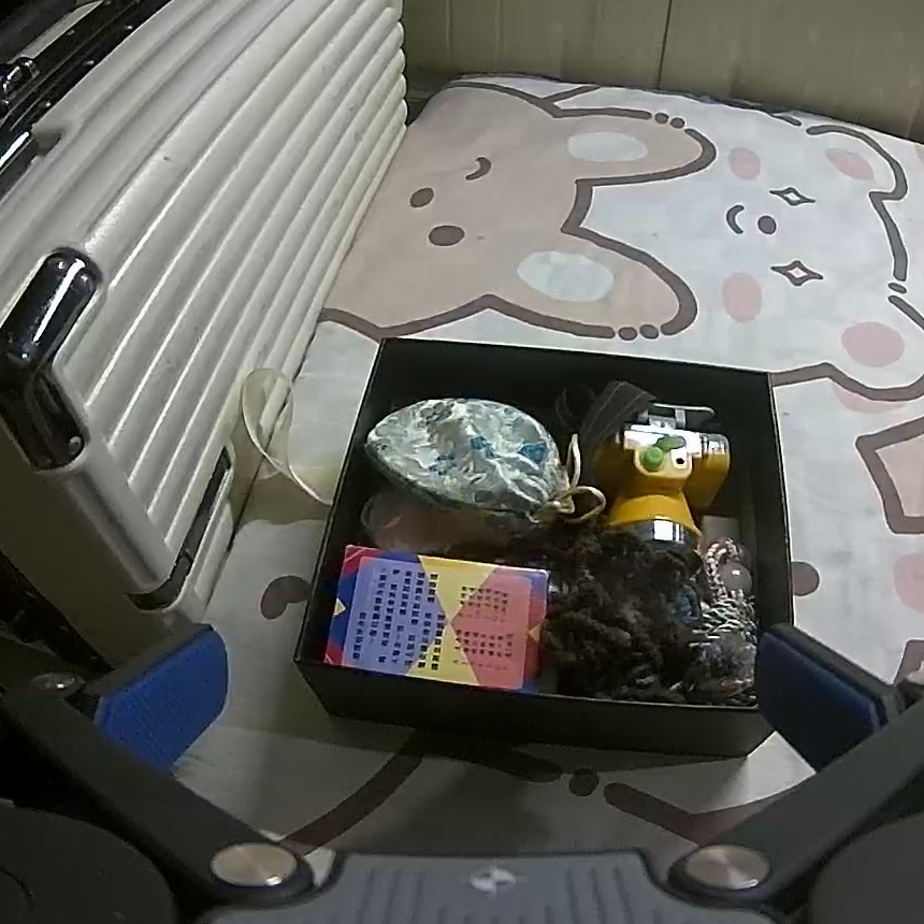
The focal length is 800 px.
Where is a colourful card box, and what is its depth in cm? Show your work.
Location: (439, 614)
Opposite edges: (333, 606), (541, 633)
Size in the image = √((541 − 333)² + (633 − 606)²) = 210 px
True size ≈ 8.7 cm
Depth = focal length × true size / size in the image = 800 × 8.7 / 210 = 33.1 cm
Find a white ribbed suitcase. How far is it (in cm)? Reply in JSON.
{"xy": [149, 307], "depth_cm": 30.7}
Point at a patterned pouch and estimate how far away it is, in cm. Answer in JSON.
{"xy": [461, 452], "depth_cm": 35.7}
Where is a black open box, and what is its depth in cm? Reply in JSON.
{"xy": [768, 481], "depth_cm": 35.8}
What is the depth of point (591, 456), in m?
0.37
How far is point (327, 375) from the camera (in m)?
0.48
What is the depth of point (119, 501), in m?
0.30
